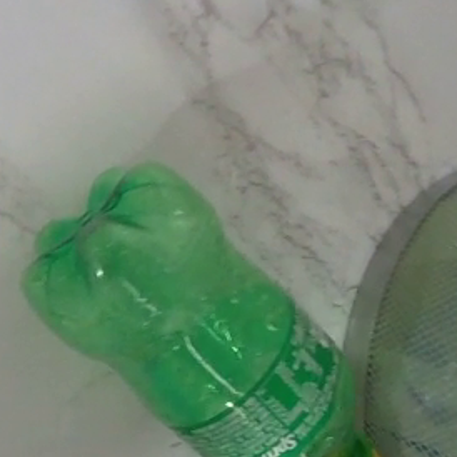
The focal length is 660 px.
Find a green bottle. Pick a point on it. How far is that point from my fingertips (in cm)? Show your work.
Where the fingertips would meet: at (219, 434), depth ≈ 9.5 cm
Green bottle: at (139, 282), depth ≈ 18.5 cm
Ahead = object depth − fingertip depth = 18.5 − 9.5 = 9.0 cm
Right of the fingertips ≈ -2.2 cm
Down from the fingertips ≈ -1.5 cm
Straight-line distance = √(ahead² + right² + down²) = √(9.0² + (-2.2)² + (-1.5)²) = 9.4 cm
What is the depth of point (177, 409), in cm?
20.2
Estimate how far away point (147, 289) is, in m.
0.19
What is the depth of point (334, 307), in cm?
29.3
